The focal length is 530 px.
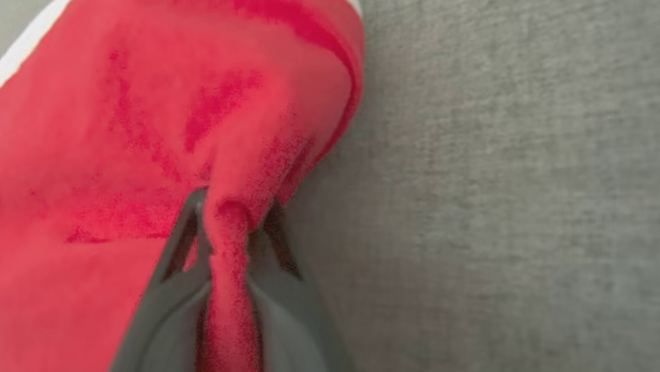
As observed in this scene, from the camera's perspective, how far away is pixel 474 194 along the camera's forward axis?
11.2 cm

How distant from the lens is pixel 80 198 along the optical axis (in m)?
0.119

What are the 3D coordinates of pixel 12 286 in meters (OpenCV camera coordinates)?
(-0.077, 0.026, 0.118)

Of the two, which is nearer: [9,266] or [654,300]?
[654,300]

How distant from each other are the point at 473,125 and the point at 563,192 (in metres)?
0.021

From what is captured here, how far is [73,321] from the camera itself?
11.0cm

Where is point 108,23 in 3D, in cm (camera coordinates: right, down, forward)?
(-5.0, -3.8, 11.4)

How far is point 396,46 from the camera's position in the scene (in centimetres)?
13.1

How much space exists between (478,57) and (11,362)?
126 millimetres

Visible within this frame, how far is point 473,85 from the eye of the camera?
0.117 metres

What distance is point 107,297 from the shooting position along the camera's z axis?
11.0 centimetres

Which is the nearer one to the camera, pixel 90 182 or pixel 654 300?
pixel 654 300

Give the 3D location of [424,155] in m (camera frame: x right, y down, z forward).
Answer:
(0.020, -0.006, 0.120)

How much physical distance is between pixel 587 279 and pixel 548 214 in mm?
12

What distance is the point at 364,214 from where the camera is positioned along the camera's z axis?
0.126m

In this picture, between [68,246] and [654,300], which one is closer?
[654,300]

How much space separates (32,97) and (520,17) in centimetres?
11.3

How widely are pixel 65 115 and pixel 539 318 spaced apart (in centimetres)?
10.5

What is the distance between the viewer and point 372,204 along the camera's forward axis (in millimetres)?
126

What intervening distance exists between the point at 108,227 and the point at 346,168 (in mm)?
59

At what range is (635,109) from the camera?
9.9 cm
